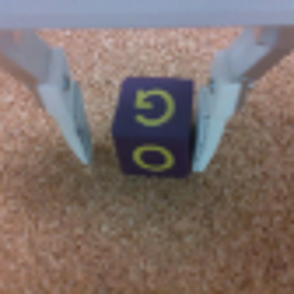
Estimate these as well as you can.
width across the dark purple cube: 4 cm.
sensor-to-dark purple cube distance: 18 cm.
